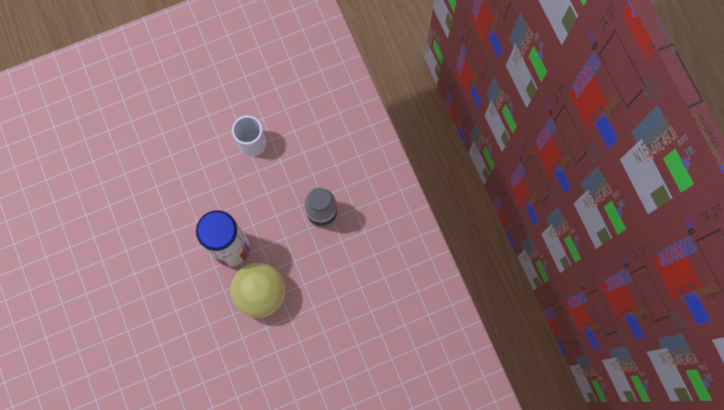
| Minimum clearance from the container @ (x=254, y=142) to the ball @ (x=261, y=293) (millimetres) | 163 |
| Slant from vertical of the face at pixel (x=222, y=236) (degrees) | 90 |
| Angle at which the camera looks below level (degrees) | 77 |
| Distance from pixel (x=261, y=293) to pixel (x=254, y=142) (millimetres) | 212 |
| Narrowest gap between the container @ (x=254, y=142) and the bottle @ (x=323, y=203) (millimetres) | 104 |
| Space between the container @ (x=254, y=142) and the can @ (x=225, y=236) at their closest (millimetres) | 110 |
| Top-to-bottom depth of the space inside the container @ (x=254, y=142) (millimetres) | 54 |
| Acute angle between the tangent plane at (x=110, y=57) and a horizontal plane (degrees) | 0 |
